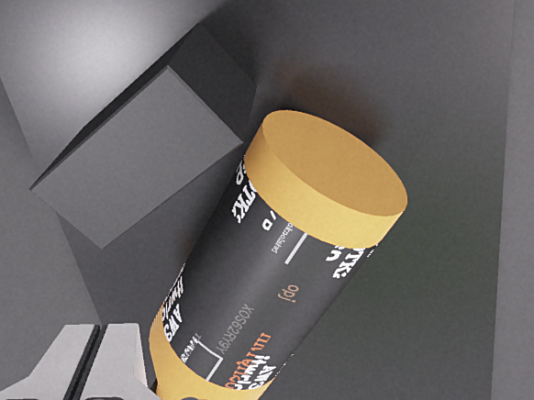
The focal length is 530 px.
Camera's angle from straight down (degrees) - 34°
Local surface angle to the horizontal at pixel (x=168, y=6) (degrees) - 0°
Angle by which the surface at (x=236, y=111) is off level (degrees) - 90°
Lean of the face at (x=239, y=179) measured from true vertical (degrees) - 15°
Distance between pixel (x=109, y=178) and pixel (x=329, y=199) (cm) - 7.3 centimeters
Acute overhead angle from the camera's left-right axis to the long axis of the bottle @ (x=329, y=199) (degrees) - 64°
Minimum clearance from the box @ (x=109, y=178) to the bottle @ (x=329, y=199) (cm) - 0.5 centimeters
